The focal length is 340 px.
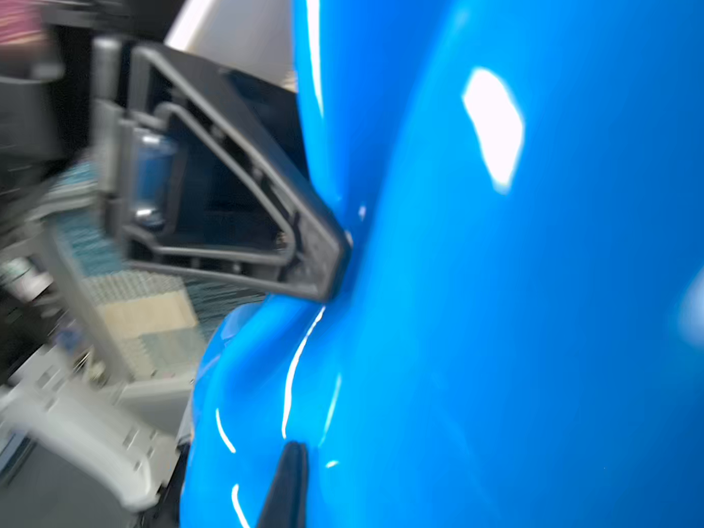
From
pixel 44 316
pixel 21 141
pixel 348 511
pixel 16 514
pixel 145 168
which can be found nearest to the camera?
pixel 348 511

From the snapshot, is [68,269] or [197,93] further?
[68,269]

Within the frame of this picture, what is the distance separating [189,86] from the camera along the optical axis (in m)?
0.079

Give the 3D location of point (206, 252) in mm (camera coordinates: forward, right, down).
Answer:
(93, -41, -3)

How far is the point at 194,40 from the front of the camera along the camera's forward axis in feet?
0.337

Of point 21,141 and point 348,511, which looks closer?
point 348,511

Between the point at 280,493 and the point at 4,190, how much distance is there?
252 millimetres

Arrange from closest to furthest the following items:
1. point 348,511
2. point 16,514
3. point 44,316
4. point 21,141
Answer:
point 348,511, point 21,141, point 44,316, point 16,514

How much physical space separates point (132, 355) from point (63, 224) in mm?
291

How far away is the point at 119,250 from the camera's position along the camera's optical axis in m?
0.104

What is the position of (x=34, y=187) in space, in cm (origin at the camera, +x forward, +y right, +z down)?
(19.2, -19.7, -4.4)

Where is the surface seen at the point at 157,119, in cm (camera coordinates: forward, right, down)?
(9.1, -5.5, -3.8)

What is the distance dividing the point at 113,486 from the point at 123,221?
411 millimetres

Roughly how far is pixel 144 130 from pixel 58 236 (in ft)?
2.271

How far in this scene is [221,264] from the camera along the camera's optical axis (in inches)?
3.71

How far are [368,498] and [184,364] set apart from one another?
0.758m

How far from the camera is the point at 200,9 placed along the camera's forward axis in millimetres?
106

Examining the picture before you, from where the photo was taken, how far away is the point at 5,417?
0.289 m

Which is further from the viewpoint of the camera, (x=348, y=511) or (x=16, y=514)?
(x=16, y=514)

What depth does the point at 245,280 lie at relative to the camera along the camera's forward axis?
0.090 m

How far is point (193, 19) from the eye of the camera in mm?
105

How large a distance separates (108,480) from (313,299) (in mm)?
439

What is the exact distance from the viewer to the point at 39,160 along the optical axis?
17.2cm
